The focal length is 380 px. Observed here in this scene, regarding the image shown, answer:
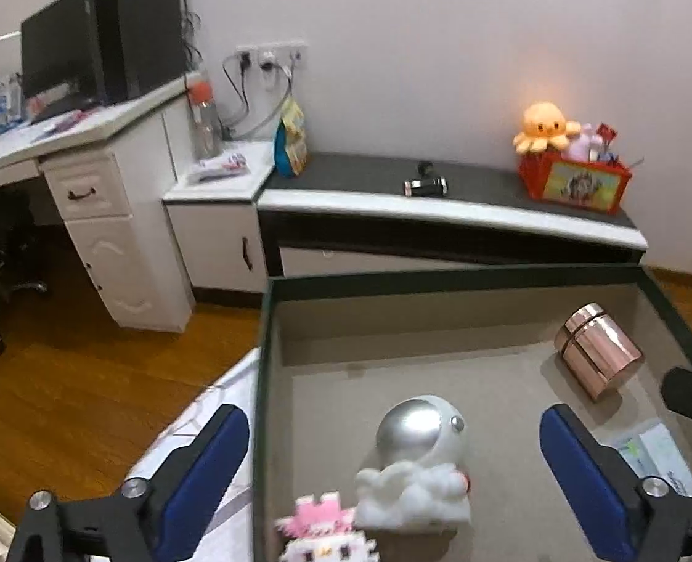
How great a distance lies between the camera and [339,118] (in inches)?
46.63

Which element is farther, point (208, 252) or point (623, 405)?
point (208, 252)

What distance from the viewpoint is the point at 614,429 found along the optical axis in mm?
187

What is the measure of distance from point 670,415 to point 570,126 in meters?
1.029

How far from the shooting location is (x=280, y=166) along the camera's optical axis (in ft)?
3.656

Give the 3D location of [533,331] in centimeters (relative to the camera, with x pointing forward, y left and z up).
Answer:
(25.0, -13.5, -3.6)

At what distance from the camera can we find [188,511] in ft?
0.230

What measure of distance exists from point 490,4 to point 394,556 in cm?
125.8

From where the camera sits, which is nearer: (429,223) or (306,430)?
(306,430)

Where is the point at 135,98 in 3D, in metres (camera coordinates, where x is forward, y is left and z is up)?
(0.869, 0.609, 0.518)

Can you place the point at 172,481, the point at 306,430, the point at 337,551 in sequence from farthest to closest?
the point at 306,430, the point at 337,551, the point at 172,481

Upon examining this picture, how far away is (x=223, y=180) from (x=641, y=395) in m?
1.088

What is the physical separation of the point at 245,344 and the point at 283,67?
89.4 cm

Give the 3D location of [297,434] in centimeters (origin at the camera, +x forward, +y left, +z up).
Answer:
(20.2, 2.9, -8.6)

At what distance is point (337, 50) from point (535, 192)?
29.90 inches

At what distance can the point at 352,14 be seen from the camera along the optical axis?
94.7 cm

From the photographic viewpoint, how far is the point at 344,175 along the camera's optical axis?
1.126 metres

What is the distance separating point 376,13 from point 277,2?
0.310 metres

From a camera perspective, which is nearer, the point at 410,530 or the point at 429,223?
the point at 410,530

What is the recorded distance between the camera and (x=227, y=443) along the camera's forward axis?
0.097m

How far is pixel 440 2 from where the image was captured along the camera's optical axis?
2.887ft

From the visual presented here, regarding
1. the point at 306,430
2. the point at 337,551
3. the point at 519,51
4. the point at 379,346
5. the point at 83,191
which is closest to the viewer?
the point at 337,551

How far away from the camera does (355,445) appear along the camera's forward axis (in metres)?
0.196
